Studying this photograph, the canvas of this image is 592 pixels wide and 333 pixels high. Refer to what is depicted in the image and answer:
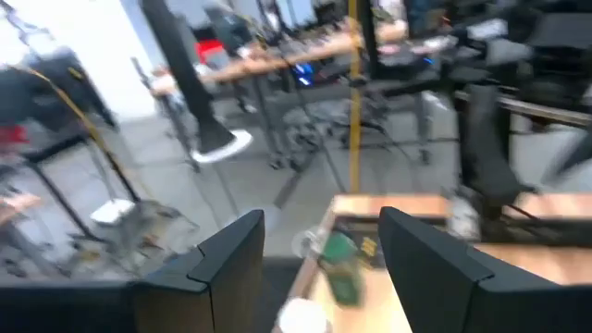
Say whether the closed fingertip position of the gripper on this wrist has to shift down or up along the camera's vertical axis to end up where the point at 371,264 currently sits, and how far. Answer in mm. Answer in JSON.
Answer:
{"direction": "down", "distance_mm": 188}

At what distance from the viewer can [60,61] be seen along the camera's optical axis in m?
2.118

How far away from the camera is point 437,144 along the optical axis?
2475 millimetres

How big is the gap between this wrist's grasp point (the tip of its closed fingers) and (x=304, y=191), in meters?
2.347

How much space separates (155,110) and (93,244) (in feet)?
10.096

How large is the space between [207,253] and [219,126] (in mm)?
1917

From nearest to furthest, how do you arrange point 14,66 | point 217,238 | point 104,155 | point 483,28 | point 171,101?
point 217,238
point 483,28
point 14,66
point 104,155
point 171,101

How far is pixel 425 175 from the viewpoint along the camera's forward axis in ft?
7.081

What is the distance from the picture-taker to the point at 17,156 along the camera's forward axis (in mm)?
2087

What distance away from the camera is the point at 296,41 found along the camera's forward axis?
255.9 centimetres

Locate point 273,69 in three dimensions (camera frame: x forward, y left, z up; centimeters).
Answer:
(247.7, 20.7, 82.5)

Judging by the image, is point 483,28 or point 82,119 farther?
point 82,119

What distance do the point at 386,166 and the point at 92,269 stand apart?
7.852 ft

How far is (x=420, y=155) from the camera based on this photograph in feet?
7.833

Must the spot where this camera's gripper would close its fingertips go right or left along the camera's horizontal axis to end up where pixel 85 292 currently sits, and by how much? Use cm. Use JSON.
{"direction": "left", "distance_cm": 3.5}

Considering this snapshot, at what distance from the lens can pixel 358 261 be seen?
41.7 cm

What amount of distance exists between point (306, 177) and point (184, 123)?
6.100ft

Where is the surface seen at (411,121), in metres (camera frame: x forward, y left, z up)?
(2.968, -1.119, 0.477)

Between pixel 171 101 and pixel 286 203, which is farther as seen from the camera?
pixel 171 101

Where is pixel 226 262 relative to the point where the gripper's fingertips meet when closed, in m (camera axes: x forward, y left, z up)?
(-0.044, 0.026, -0.001)

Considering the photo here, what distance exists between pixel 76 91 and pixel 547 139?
347.0cm

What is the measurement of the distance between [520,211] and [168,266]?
0.813 m

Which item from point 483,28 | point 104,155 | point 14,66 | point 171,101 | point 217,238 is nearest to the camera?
point 217,238

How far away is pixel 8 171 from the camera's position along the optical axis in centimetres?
211.6

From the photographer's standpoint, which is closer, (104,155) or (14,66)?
(14,66)

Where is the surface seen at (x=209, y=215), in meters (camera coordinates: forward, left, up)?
(2.477, 0.735, -0.383)

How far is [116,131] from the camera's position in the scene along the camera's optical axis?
526.2 centimetres
